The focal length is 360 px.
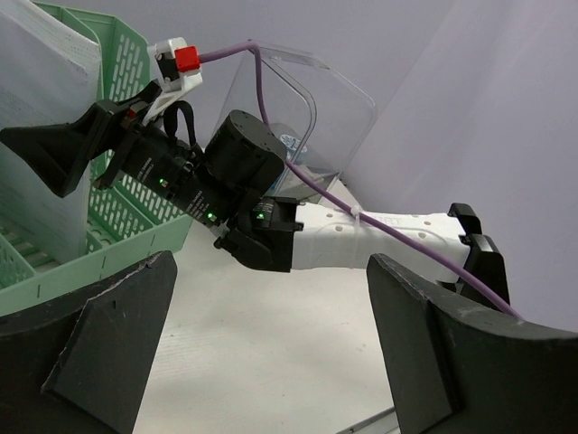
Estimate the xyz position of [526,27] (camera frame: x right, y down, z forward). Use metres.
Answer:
(0.552, -0.436, 0.794)

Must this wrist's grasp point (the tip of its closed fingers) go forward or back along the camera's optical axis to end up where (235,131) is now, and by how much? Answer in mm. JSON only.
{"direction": "forward", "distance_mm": 154}

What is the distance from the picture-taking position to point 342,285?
73.6 centimetres

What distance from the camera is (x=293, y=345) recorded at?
563 millimetres

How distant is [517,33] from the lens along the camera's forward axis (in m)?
0.806

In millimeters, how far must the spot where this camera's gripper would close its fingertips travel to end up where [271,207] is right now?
206

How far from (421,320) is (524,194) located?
87.2 cm

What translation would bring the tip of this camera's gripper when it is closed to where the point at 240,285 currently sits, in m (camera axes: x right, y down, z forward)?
(-0.066, 0.095, 0.462)

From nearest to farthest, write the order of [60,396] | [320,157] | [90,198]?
1. [60,396]
2. [90,198]
3. [320,157]

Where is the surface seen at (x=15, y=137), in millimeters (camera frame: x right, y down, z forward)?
(-233, -72, 306)

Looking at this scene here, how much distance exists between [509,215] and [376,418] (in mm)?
570

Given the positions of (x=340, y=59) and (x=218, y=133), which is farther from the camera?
(x=340, y=59)

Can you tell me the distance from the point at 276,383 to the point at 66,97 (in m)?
0.431

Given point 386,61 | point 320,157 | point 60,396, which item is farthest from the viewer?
point 386,61

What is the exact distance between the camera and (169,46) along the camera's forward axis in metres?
0.291

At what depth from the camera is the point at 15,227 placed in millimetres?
484

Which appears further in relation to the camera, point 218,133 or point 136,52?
point 136,52

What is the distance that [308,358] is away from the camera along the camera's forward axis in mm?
557

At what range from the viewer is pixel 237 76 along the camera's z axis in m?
0.583

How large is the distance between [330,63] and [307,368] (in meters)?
0.725

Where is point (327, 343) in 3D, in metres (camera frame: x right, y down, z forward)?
(0.076, 0.207, 0.599)

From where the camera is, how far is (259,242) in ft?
1.128

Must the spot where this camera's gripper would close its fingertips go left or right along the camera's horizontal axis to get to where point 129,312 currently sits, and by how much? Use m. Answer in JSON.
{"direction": "left", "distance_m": 0.042}

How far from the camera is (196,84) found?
1.020 feet

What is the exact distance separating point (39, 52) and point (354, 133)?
1.771 ft

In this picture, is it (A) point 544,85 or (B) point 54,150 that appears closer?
(B) point 54,150

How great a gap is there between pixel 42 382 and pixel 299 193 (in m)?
0.596
